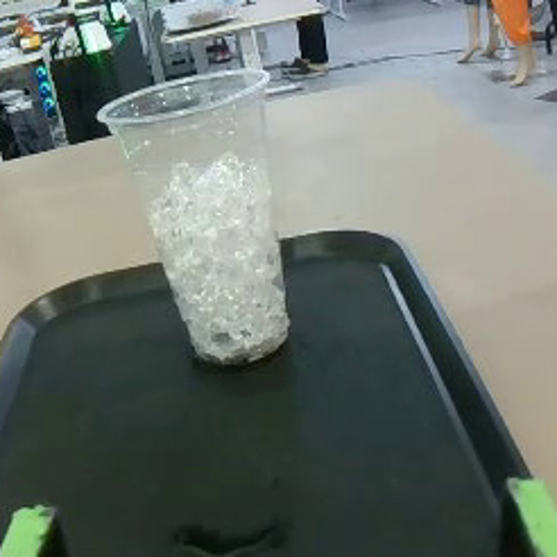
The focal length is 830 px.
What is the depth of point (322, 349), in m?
0.428
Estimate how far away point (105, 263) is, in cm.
62.2
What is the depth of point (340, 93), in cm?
93.3
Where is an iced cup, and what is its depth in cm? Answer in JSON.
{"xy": [216, 227], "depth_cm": 39.9}
